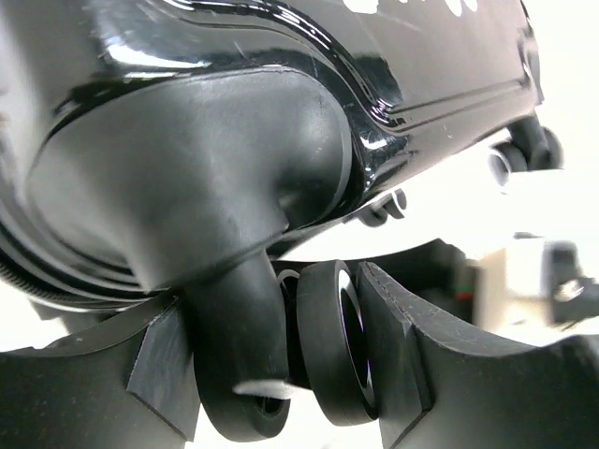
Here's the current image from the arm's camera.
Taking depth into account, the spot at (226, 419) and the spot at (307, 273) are 4.9 cm apart.
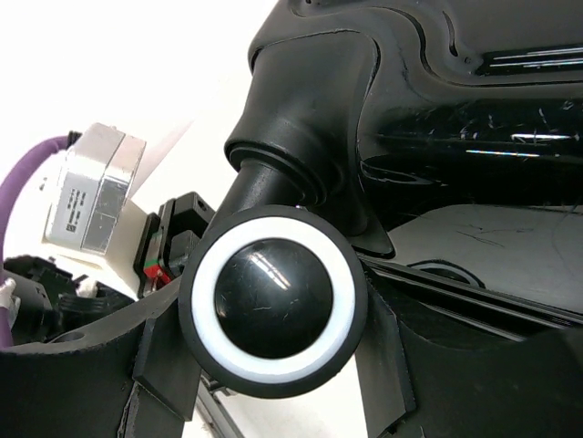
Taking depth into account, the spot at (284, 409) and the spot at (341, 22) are 29.2 cm apart.
